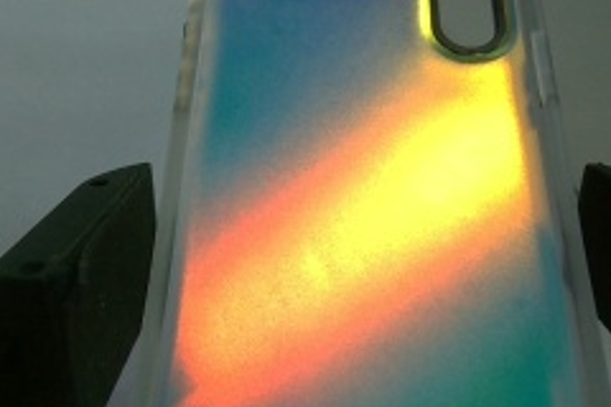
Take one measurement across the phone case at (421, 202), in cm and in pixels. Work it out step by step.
True span ~ 6.5 cm
Endpoints: (164, 202), (566, 202)
Span in the image = 566 - 164 = 402 px
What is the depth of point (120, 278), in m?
0.08
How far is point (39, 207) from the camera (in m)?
0.16
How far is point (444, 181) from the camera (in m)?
0.09
